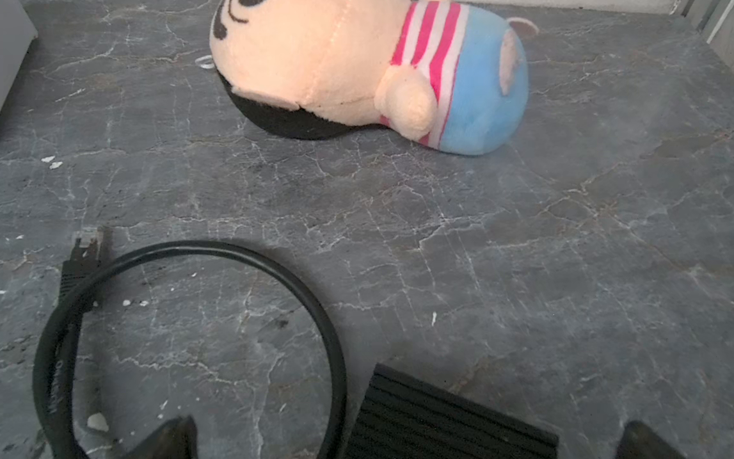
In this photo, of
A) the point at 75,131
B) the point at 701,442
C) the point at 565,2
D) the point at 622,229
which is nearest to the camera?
the point at 701,442

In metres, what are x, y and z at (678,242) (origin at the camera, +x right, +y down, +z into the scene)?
(0.169, 0.007, 0.218)

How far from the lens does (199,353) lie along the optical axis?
0.189 m

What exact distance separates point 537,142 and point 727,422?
0.163 metres

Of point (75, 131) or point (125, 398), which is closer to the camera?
point (125, 398)

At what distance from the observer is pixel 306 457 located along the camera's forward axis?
0.166 m

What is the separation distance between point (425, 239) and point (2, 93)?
10.43 inches

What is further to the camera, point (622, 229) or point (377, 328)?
point (622, 229)

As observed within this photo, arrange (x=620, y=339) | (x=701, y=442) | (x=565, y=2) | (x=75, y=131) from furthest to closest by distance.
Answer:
(x=565, y=2) → (x=75, y=131) → (x=620, y=339) → (x=701, y=442)

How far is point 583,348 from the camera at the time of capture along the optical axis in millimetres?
186

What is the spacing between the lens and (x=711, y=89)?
0.296 metres

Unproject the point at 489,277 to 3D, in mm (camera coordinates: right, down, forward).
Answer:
(61, 22, 207)

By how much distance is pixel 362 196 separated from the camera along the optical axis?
0.781 ft

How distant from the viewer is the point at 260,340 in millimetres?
192

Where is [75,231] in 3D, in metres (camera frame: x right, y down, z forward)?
(-0.142, 0.000, 0.228)

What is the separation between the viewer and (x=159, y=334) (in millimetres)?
195

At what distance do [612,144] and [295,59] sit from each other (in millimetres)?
204

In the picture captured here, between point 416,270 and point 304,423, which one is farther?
point 416,270

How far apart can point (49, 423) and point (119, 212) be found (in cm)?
10.5

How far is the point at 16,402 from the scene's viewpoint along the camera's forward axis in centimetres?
18.1

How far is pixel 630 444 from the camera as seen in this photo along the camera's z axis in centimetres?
8.6

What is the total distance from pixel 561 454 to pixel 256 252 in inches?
6.10

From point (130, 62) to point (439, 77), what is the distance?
230 millimetres
